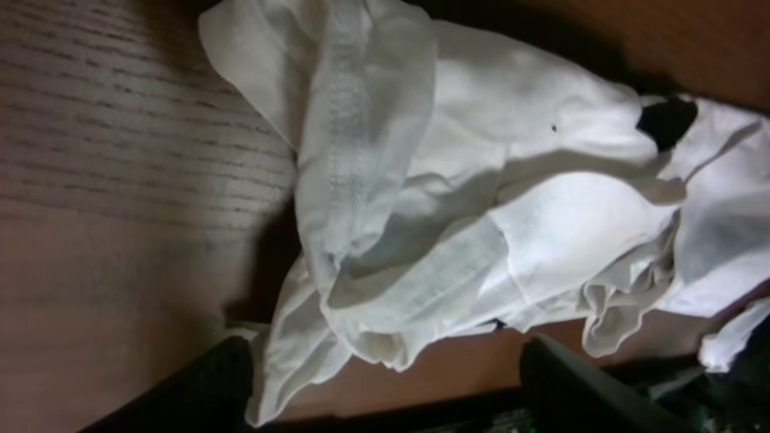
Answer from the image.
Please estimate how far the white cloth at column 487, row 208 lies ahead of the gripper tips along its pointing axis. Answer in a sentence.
The gripper's remaining advance to be level with the white cloth at column 487, row 208 is 7.4 centimeters.
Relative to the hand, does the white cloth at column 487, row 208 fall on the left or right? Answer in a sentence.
The side of the gripper that the white cloth at column 487, row 208 is on is the right.
